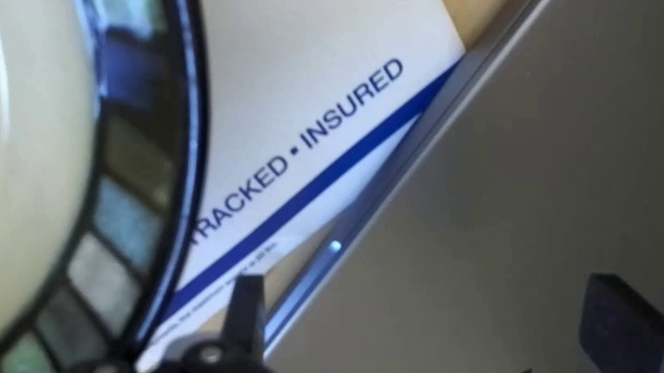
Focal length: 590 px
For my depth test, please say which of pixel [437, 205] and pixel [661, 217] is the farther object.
Pixel [661, 217]
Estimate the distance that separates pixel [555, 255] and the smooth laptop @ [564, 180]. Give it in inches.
About 1.3 in
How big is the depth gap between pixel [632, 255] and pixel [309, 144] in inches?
About 2.5 in
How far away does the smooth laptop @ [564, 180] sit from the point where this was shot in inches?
About 8.1 in
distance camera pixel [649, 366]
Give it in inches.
About 5.1 in
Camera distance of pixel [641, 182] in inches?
About 8.7 in
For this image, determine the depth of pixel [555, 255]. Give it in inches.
About 8.7 in
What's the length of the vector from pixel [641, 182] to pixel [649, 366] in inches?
About 4.2 in
